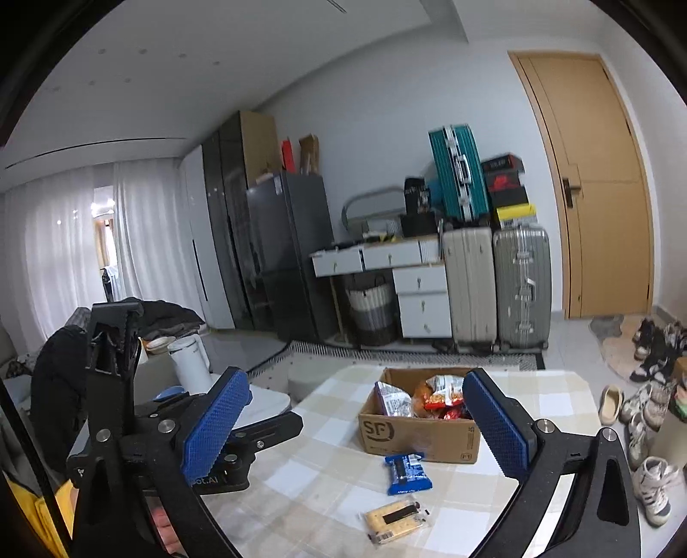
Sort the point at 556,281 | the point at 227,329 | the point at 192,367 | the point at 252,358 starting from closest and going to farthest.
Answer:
the point at 192,367 → the point at 556,281 → the point at 252,358 → the point at 227,329

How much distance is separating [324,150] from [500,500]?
8.759 ft

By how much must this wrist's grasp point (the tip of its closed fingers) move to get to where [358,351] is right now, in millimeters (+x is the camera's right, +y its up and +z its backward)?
(19, -367, -1831)

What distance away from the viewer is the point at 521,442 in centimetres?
6.0

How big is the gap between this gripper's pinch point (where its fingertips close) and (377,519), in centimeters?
30.6

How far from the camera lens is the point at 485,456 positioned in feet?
1.130

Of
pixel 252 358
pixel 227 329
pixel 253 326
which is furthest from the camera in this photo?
pixel 227 329

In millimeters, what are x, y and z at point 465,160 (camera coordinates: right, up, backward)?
(659, 825, -1336)

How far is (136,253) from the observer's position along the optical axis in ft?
7.905

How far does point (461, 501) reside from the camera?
0.274m

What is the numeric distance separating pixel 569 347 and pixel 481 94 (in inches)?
78.31

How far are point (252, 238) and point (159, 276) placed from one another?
1627 millimetres

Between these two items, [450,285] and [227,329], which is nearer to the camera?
[450,285]

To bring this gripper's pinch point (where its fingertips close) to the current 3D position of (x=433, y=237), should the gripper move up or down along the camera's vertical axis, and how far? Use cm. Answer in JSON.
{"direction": "up", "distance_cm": 41.8}

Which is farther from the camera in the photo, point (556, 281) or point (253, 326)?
point (253, 326)

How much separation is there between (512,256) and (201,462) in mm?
1596

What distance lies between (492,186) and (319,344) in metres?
1.813

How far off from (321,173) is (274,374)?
185.0 cm

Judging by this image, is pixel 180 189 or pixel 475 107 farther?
pixel 180 189

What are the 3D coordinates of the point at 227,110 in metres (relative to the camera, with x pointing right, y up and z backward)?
(-1.439, 2.106, -2.148)

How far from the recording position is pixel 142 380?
34.65 inches

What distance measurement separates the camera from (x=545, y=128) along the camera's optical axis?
1.314 meters

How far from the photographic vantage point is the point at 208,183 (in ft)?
8.221

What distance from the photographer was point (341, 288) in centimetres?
218.9

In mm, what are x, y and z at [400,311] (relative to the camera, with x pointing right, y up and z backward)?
(307, -94, -1799)

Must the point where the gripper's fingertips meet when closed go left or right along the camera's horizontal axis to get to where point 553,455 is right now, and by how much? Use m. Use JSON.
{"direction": "right", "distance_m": 0.056}

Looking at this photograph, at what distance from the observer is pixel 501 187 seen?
1380 mm
